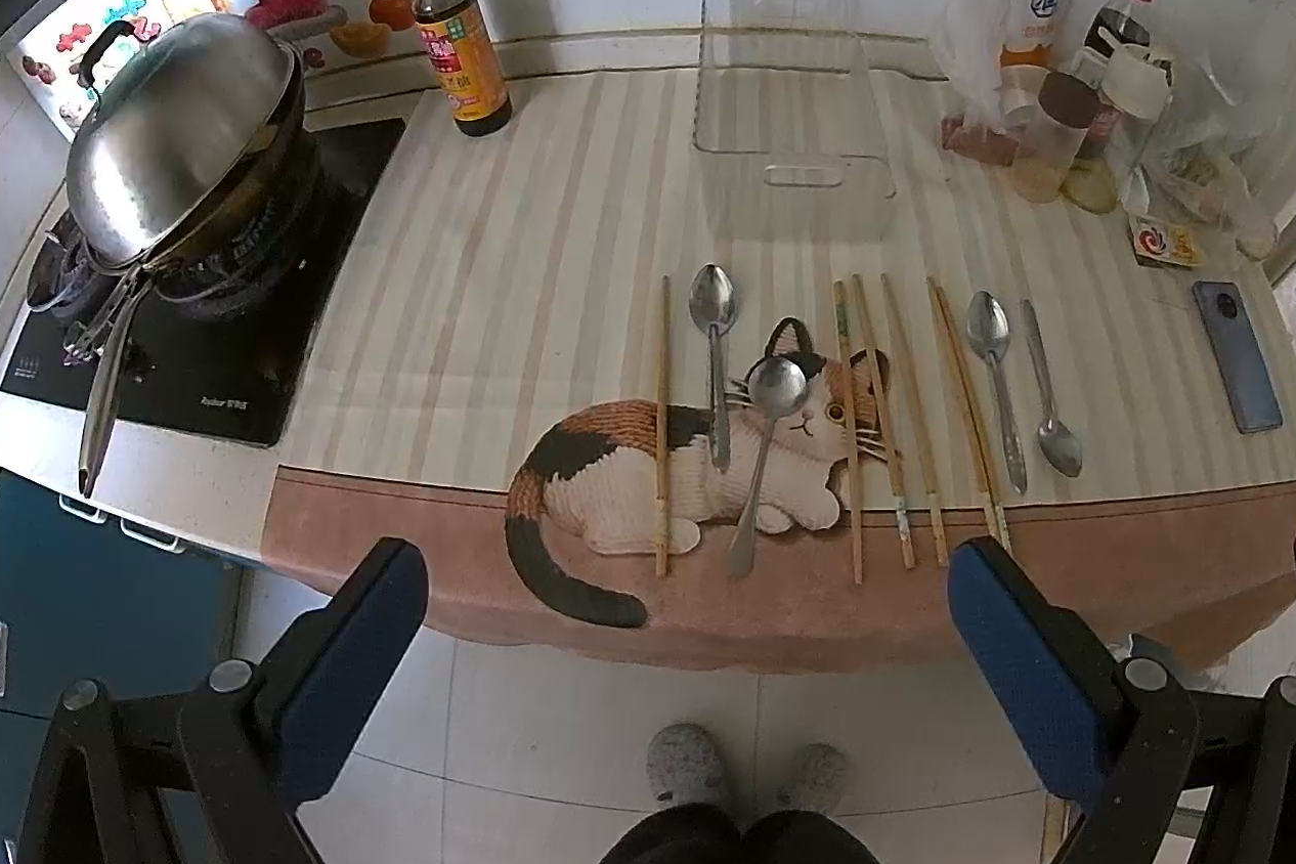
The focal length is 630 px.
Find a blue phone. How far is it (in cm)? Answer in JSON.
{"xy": [1213, 297], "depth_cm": 46.1}
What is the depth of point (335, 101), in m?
0.662
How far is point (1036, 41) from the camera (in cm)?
49.1
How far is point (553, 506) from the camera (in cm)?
42.2
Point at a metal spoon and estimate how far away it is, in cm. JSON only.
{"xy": [713, 302], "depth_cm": 47.7}
